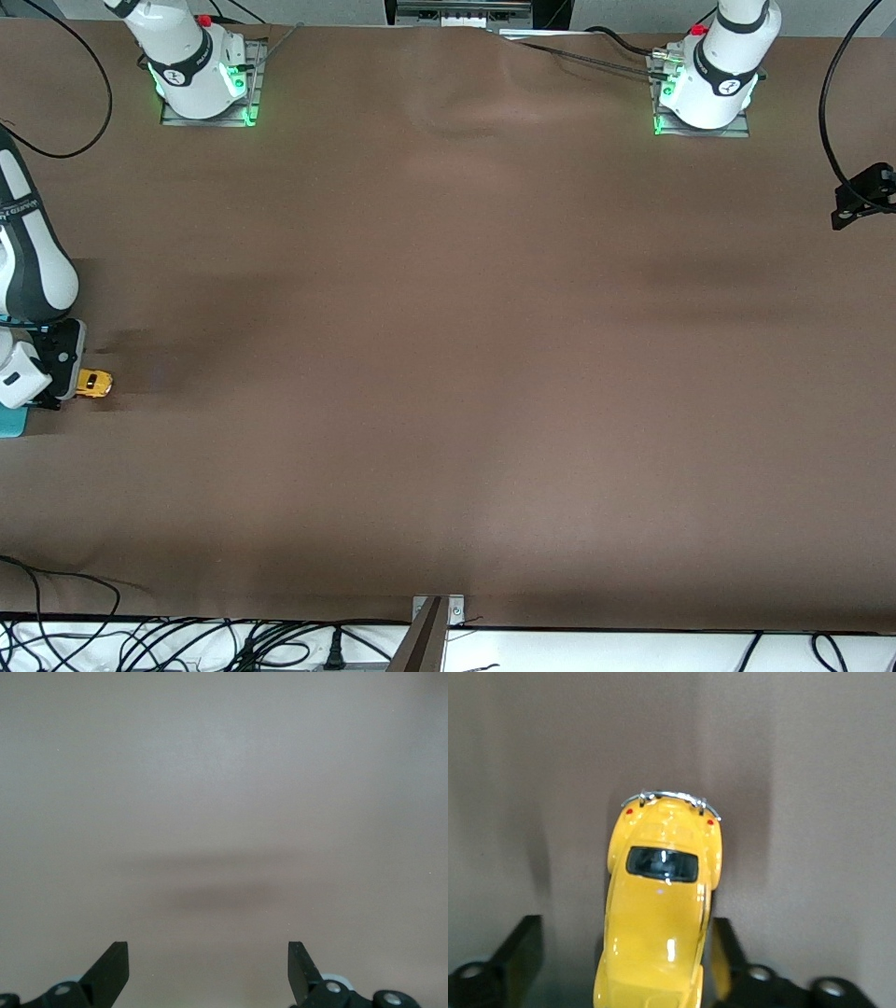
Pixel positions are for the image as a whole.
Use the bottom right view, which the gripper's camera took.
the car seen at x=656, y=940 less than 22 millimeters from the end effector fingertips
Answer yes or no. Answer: no
